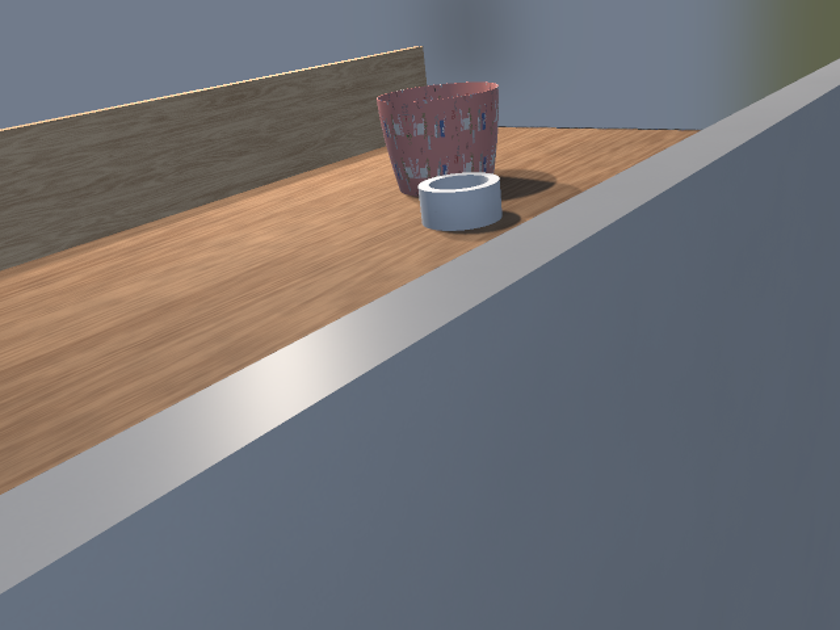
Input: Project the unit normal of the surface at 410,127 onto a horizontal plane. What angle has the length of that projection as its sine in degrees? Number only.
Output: 85
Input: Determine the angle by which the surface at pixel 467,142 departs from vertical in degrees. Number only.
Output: 8
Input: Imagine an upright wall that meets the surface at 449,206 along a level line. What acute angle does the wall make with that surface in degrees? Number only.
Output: 0
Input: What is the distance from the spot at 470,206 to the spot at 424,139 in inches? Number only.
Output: 7.4
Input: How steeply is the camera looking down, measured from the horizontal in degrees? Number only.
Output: 22
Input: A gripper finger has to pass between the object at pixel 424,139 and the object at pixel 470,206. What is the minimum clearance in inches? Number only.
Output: 2.8
